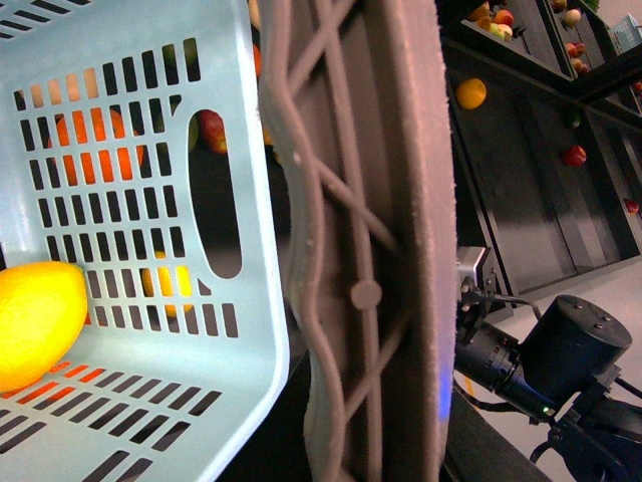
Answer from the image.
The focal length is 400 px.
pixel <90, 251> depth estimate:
29.5 centimeters.
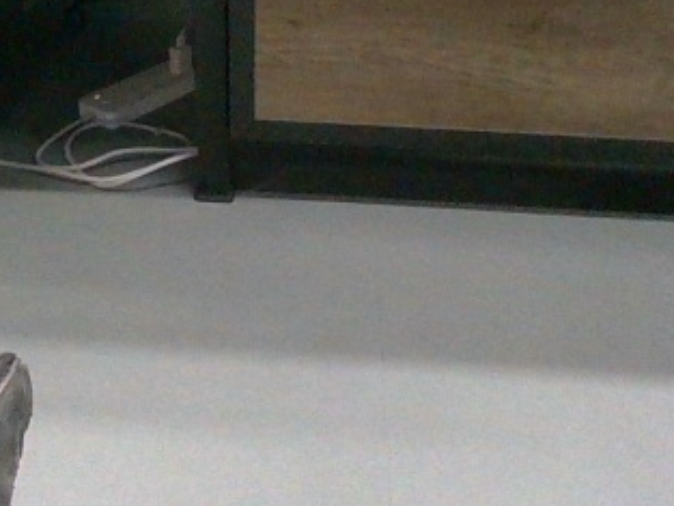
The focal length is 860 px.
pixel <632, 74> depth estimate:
96.2 centimeters.
